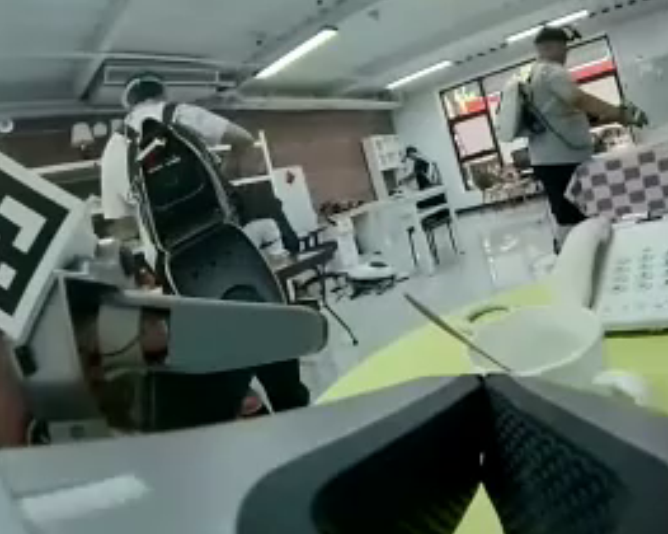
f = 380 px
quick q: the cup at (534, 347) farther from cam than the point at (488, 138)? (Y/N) N
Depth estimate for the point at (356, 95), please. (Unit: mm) 4360
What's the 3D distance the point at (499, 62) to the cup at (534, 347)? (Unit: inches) 165.0
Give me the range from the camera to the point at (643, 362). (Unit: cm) 26.0
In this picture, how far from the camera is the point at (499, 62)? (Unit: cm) 345.5
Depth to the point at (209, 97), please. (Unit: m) 4.364
